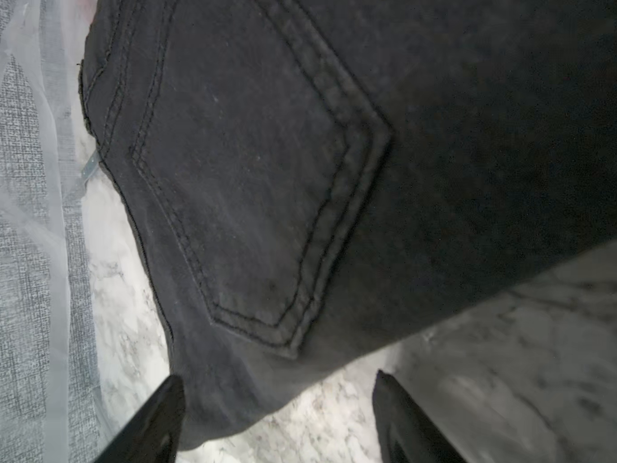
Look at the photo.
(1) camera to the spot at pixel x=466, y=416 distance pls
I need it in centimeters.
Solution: 9.1
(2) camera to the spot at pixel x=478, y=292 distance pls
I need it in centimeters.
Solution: 8.2
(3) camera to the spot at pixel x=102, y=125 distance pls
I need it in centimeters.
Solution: 20.9
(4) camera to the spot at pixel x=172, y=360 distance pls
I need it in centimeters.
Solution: 19.1
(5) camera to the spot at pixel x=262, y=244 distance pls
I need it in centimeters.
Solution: 11.1
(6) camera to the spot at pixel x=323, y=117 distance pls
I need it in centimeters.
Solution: 8.1
